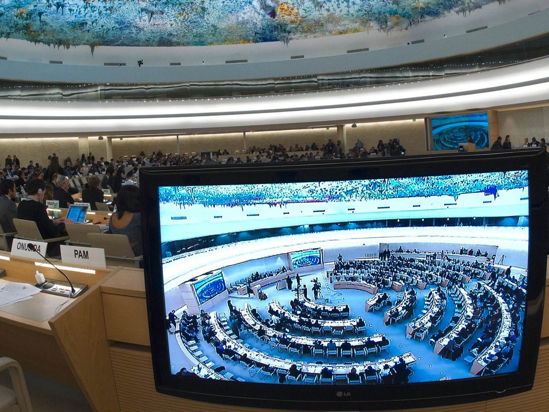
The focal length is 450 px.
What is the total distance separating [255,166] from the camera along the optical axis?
1.39 metres

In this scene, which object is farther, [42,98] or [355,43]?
[355,43]

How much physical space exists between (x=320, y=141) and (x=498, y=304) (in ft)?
75.3

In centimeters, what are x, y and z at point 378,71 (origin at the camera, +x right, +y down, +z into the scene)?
(450, -586, 1985)

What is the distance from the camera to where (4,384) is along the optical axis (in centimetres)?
305

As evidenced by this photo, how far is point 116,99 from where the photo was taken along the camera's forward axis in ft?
64.0

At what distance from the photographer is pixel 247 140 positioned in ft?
79.2

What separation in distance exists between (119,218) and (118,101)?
17.1 m

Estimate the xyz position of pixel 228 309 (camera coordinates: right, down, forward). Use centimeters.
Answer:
(-15, 33, 144)

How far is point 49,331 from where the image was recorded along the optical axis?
6.69ft

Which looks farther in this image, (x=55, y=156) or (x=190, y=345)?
(x=55, y=156)

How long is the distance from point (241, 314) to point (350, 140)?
2264cm

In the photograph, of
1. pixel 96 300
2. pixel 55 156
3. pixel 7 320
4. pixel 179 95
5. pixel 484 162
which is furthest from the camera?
pixel 179 95

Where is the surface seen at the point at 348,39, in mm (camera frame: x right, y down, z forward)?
(3619, -8215, 22380)

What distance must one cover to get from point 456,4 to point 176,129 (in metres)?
13.5

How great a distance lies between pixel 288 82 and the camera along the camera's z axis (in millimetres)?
20724

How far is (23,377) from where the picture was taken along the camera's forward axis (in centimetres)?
205

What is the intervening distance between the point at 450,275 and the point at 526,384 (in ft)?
1.57

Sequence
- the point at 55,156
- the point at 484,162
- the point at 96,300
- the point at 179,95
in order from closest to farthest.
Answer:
the point at 484,162 < the point at 96,300 < the point at 55,156 < the point at 179,95

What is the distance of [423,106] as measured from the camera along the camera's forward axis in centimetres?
1977

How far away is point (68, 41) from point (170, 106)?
5.43 m

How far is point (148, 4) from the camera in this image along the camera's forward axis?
1996cm

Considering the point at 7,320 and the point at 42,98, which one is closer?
the point at 7,320
